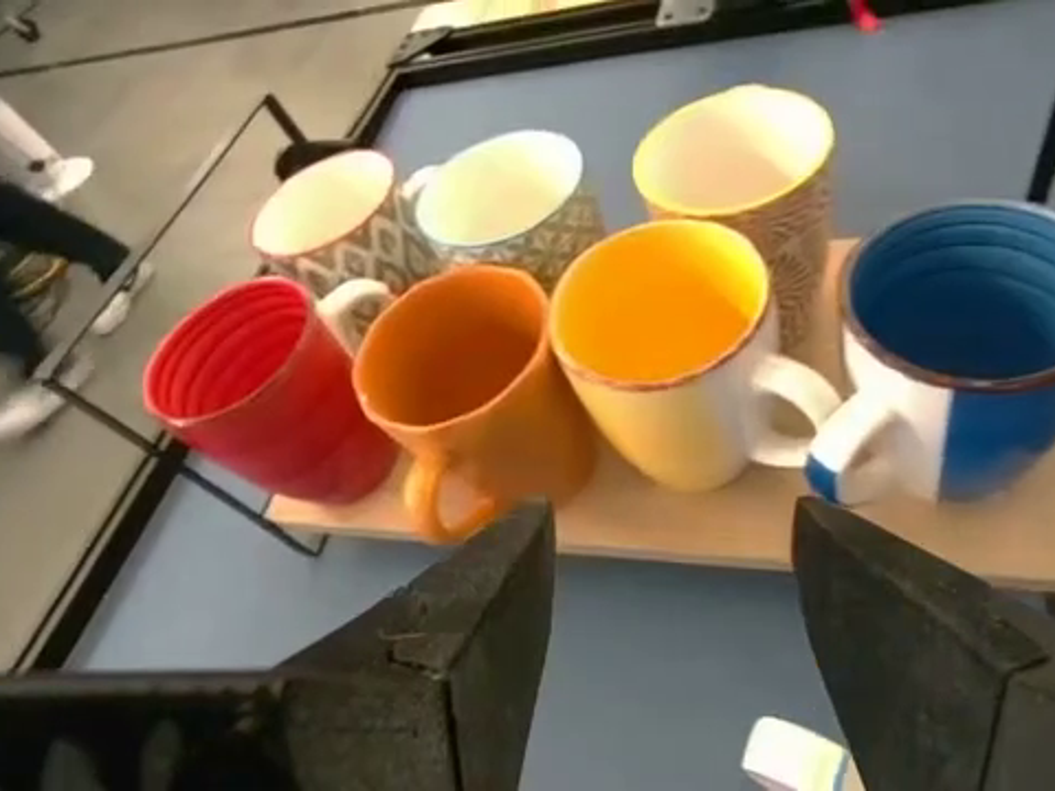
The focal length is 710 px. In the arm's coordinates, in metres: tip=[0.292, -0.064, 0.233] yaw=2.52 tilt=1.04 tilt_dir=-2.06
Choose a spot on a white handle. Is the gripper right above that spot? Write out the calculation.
White handle: at (783, 376)
Where the gripper would land: (747, 754)
Error right in the image ≈ 0.028 m
Error up in the image ≈ 0.111 m
Image right, in the arm's axes = (cos(yaw), sin(yaw)) = (cos(2.52), sin(2.52)) = (-0.813, 0.582)
Image up, in the arm's axes = (-sin(yaw), cos(yaw)) = (-0.582, -0.813)
Move = error right × image right + error up × image up = 0.028 × (-0.813, 0.582) + 0.111 × (-0.582, -0.813) = (-0.087, -0.074) m
Target = tip + move = (0.292, -0.064) + (-0.087, -0.074) = (0.205, -0.138) m
Distance to move = √((-0.087)² + (-0.074)²) = 0.114 m
Lined up (within 0.02 m)? 0.114 ≥ 0.02, so no
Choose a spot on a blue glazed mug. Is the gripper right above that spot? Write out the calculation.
Blue glazed mug: at (983, 284)
Where the gripper would land: (747, 754)
Error right in the image ≈ 0.106 m
Error up in the image ≈ 0.145 m
Image right, in the arm's axes = (cos(yaw), sin(yaw)) = (cos(2.52), sin(2.52)) = (-0.813, 0.582)
Image up, in the arm's axes = (-sin(yaw), cos(yaw)) = (-0.582, -0.813)
Move = error right × image right + error up × image up = 0.106 × (-0.813, 0.582) + 0.145 × (-0.582, -0.813) = (-0.171, -0.056) m
Target = tip + move = (0.292, -0.064) + (-0.171, -0.056) = (0.121, -0.120) m
Distance to move = √((-0.171)² + (-0.056)²) = 0.180 m
Lined up (within 0.02 m)? 0.180 ≥ 0.02, so no
